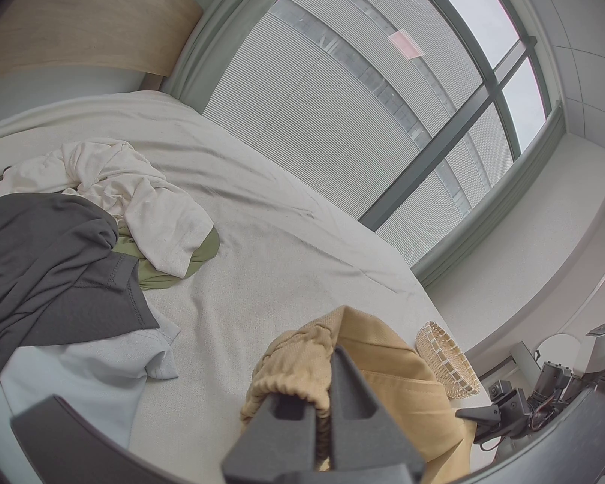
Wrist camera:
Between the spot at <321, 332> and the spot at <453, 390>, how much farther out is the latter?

Something like 26 cm.

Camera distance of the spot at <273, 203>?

About 59 cm.

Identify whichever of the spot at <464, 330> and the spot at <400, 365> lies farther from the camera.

The spot at <464, 330>.

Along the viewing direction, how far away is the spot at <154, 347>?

The spot at <154, 347> sits about 14 cm away.

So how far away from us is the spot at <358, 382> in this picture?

I'd estimate 6 cm.

